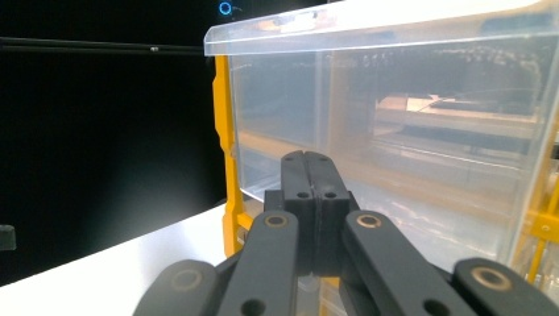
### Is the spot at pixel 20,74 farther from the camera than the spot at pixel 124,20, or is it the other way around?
the spot at pixel 124,20

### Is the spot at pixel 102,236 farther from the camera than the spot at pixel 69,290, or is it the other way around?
the spot at pixel 102,236

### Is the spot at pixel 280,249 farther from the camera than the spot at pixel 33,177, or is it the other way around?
the spot at pixel 33,177

